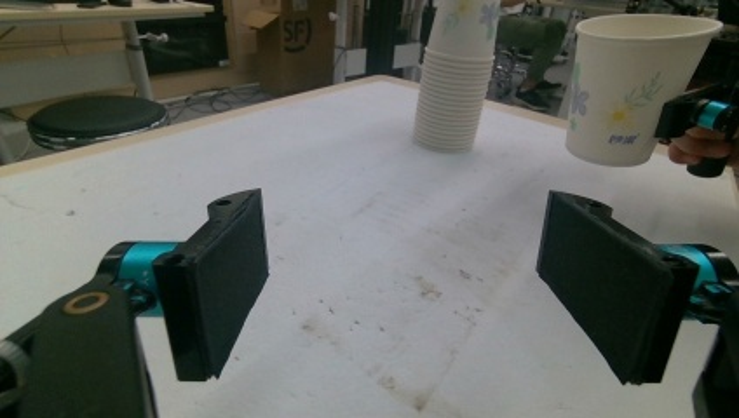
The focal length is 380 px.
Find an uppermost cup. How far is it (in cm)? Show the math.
Pixel: (466, 21)
Edge pixels: (434, 22), (495, 31)
Apparent span = sqrt((495 - 434)**2 + (31 - 22)**2) = 62 px
Actual span ~ 5.9 cm
Depth = focal length * actual span / apparent span = 380 * 5.9 / 62 = 36.2 cm
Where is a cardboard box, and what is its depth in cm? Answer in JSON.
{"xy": [297, 30], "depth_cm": 238.5}
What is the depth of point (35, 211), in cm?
27.2
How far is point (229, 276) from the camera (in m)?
0.08
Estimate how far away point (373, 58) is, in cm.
151.4
